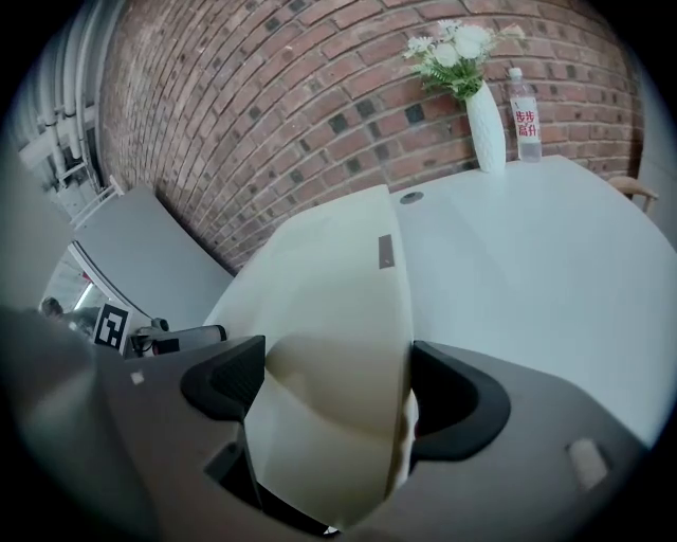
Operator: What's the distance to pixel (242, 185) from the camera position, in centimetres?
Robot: I'd say 52.0 cm.
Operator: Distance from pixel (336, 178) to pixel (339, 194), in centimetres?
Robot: Roughly 5.1 cm.
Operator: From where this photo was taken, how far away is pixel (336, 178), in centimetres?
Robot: Around 44.1 cm.
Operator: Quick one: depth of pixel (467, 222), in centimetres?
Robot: It's 22.9 cm away.
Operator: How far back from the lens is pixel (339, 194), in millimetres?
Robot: The camera is 477 mm from pixel (339, 194).
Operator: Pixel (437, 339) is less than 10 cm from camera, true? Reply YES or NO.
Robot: NO
